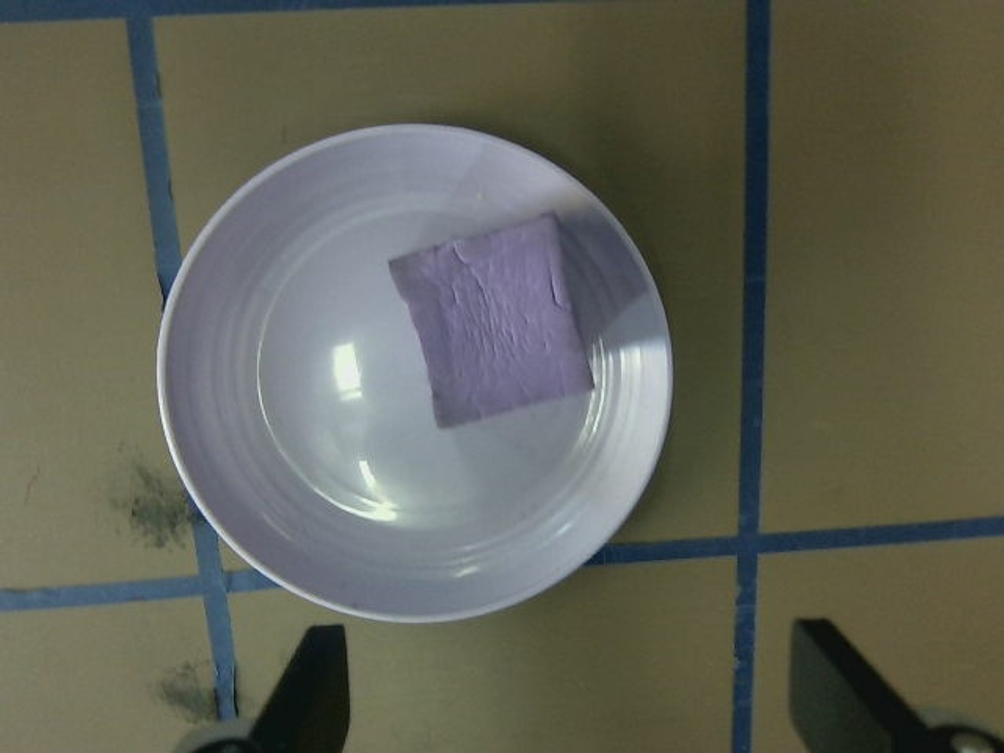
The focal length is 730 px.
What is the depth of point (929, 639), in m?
0.347
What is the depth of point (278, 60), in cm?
28.0
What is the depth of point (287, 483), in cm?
30.6
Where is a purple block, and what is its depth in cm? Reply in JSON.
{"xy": [487, 297], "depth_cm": 24.4}
